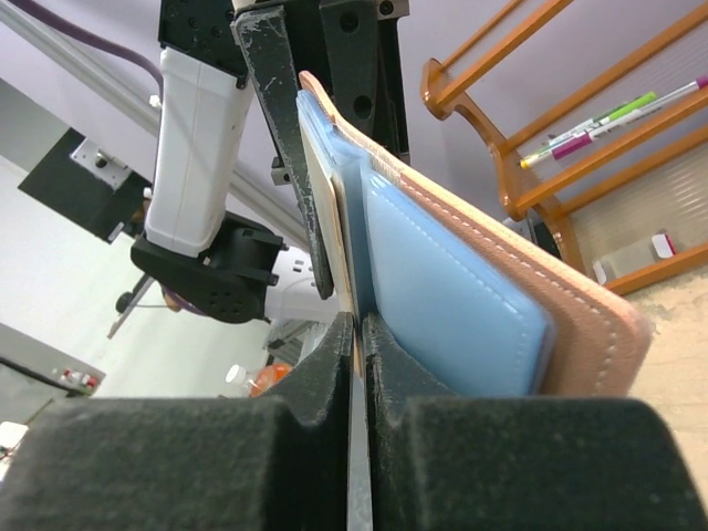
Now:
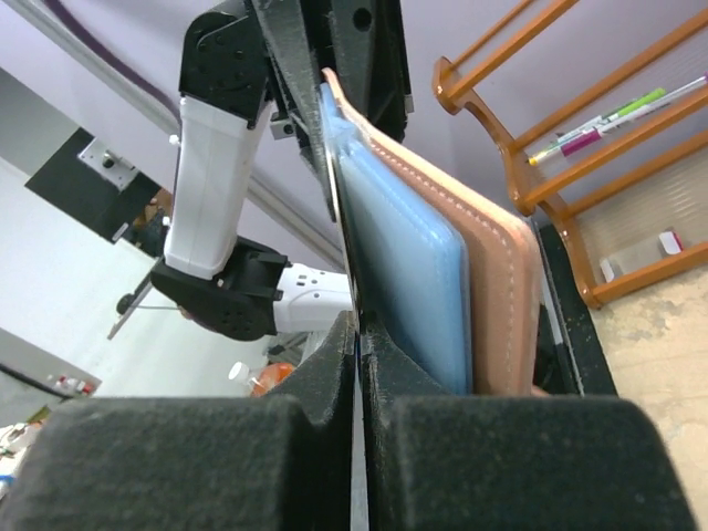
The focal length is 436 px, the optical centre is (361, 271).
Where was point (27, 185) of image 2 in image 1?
[20, 187]
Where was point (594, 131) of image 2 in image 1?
[585, 134]
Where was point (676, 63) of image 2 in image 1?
[669, 63]
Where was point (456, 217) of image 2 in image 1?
moved
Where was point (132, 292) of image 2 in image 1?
[130, 291]
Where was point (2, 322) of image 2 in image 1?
[4, 318]
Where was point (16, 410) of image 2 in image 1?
[22, 405]
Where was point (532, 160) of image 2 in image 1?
[524, 163]
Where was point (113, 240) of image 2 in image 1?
[109, 240]
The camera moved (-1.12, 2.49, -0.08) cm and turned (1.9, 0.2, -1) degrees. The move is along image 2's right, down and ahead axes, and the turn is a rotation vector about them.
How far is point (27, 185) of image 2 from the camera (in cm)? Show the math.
Match in image 1: (20, 187)
Lens distortion: small
With the camera's turn undone = (20, 187) rotated by (-1.9, -0.2, 1) degrees = (21, 196)
Shift in y = 196 - 185 = 11 px
Pixels from centre = 196 - 271 = -75 px
Depth = (focal length × move down - pixels from centre × move ahead) / shift = (436 × 2.49 - (-75) × (-0.08)) / 11 = (1085.64 - 6) / 11 = 1079.64 / 11 = 98.1 cm
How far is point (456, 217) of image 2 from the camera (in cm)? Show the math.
Match in image 1: it moved, so can't triangulate
Estimated depth ≈ 9.4 cm
